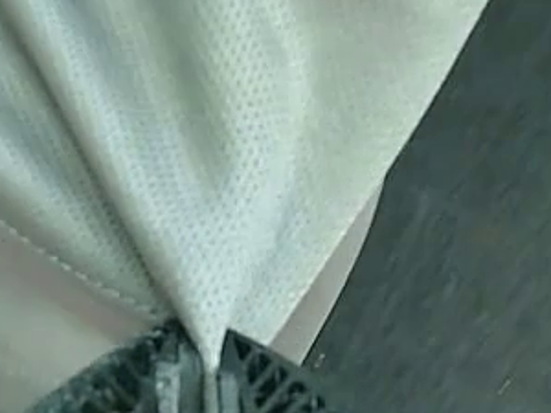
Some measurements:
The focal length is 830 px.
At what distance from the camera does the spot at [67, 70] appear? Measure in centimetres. 14.7 centimeters
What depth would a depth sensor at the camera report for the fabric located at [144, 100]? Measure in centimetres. 14.7 centimeters
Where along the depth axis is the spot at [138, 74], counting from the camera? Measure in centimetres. 14.8 centimeters
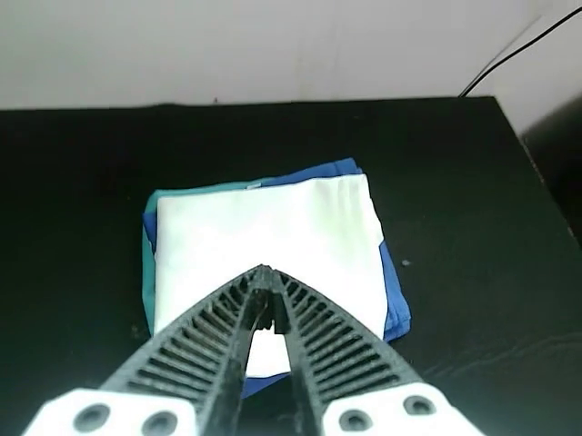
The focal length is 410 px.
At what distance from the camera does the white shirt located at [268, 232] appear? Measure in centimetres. 32.2 centimeters
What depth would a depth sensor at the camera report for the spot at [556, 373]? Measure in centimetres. 36.0 centimeters
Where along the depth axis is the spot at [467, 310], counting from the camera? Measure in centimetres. 37.4 centimeters
